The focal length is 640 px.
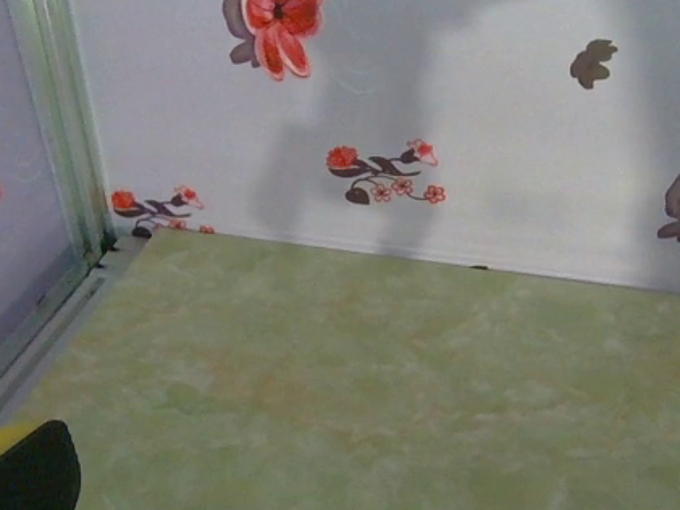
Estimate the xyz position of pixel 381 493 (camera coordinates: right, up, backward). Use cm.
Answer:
(2.9, -16.0, -43.5)

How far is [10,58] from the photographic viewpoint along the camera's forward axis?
1.781 feet

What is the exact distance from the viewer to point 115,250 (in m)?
0.679

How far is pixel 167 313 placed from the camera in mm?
574

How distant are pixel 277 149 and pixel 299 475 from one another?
11.87 inches

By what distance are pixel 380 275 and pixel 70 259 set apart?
32.3 cm

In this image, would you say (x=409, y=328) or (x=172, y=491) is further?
(x=409, y=328)

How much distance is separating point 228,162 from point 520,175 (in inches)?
11.06

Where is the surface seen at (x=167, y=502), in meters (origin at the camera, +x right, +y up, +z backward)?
(-0.112, -0.161, -0.428)

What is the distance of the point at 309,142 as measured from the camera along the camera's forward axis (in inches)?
23.49

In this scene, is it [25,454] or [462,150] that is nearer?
[25,454]

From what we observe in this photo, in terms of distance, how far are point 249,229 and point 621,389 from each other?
384mm

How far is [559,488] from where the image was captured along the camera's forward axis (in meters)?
0.438

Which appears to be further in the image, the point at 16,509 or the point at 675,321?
the point at 675,321

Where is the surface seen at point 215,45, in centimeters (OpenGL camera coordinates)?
(-11.0, 18.6, -56.0)

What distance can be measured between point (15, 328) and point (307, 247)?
0.926 feet

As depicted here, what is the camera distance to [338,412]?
48.8 centimetres

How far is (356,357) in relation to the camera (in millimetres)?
535

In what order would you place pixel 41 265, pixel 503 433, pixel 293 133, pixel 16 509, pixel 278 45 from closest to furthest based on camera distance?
pixel 16 509 < pixel 503 433 < pixel 278 45 < pixel 293 133 < pixel 41 265

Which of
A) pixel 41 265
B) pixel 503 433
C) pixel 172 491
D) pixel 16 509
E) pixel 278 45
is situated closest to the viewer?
pixel 16 509

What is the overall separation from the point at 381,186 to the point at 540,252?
6.65 inches

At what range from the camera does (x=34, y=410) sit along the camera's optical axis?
48.7 centimetres

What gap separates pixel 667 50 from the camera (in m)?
0.485
